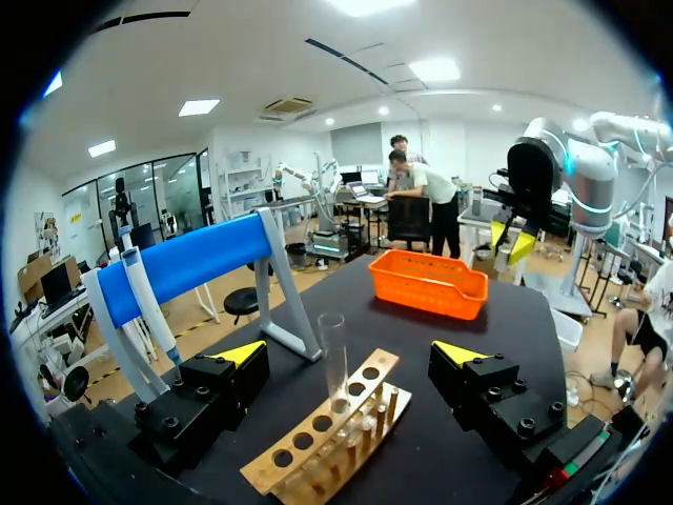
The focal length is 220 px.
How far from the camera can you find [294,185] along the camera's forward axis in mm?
5354

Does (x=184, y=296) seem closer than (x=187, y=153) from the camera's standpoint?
Yes

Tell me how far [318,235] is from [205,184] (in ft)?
13.105

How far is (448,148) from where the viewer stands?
4.134 metres

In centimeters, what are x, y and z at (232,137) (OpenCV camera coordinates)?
(-243.0, -268.1, 376.4)

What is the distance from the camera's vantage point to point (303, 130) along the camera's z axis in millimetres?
5194

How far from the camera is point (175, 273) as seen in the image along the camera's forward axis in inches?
8.47

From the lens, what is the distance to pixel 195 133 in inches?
134.07

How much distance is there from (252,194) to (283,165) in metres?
2.240

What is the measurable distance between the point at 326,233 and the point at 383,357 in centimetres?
268.3

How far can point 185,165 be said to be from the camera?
413.8cm

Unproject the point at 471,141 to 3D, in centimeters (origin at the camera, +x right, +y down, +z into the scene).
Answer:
(278.1, -270.6, 387.4)

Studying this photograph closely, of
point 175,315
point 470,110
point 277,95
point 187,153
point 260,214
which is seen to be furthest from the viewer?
point 187,153

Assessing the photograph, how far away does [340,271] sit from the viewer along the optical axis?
28.88 inches

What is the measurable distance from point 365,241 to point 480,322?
272.0 cm

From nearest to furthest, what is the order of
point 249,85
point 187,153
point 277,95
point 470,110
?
point 249,85 → point 277,95 → point 470,110 → point 187,153

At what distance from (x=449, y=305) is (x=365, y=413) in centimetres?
30.9

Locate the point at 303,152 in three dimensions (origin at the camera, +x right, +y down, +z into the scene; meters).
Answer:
(-1.157, -2.953, 5.358)

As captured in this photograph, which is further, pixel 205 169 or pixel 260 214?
pixel 205 169

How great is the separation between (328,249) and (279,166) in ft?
4.091

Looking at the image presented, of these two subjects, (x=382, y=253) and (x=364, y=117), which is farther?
(x=364, y=117)

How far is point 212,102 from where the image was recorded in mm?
2290

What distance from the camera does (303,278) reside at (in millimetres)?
2482
